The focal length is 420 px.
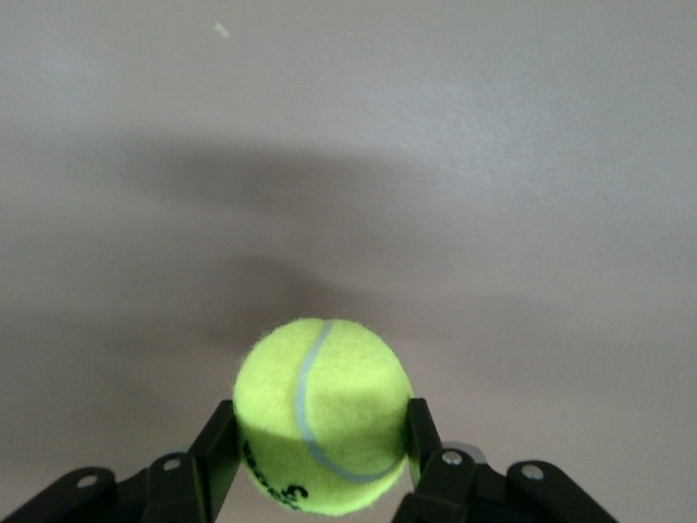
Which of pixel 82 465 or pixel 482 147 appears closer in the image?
pixel 482 147

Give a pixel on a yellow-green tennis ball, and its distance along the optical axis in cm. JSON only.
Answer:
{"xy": [322, 414], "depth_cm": 12.6}

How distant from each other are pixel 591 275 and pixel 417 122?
14.8 cm

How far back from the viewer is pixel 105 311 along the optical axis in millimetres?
288

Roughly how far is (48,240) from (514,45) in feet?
1.035

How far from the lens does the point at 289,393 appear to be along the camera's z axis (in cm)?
12.8

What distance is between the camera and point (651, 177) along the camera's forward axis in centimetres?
25.2

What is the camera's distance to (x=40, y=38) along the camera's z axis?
0.807 feet

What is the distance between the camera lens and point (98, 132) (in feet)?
0.847

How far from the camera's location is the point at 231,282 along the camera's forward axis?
27.9cm

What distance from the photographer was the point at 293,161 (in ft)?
0.847

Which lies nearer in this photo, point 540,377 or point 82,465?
point 540,377

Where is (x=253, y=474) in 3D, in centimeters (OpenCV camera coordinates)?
(-3.2, 7.0, 13.9)

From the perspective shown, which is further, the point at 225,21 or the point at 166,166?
the point at 166,166

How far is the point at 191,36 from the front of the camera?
0.243 meters

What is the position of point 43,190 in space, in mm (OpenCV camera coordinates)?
(-198, -47, 268)

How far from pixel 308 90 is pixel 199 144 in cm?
7.4

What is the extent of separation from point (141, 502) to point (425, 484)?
0.070 m
